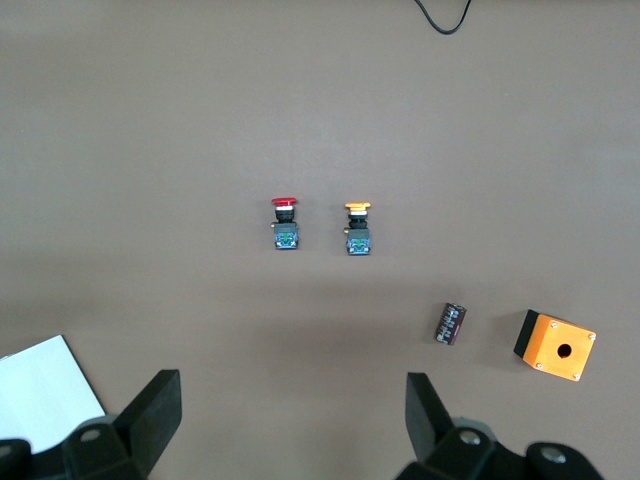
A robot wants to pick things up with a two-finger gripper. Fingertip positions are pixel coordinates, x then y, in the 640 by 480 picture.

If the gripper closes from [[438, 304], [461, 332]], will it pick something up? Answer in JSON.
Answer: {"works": true}

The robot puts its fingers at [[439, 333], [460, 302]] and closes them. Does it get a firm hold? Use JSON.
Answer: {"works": false, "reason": "finger_hits_object"}

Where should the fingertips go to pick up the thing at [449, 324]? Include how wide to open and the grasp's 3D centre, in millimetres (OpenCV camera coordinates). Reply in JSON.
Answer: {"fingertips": [[439, 343], [457, 299]], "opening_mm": 78, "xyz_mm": [202, 129, 619]}

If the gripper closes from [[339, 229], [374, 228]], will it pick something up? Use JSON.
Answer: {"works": true}

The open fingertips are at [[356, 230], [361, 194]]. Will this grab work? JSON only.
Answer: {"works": false, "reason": "finger_hits_object"}

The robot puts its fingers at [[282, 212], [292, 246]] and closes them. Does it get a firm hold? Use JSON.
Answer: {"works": false, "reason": "too_narrow"}

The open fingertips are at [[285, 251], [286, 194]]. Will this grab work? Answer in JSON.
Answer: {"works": true}

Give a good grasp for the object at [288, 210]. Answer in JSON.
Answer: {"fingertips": [[269, 223], [304, 222]]}

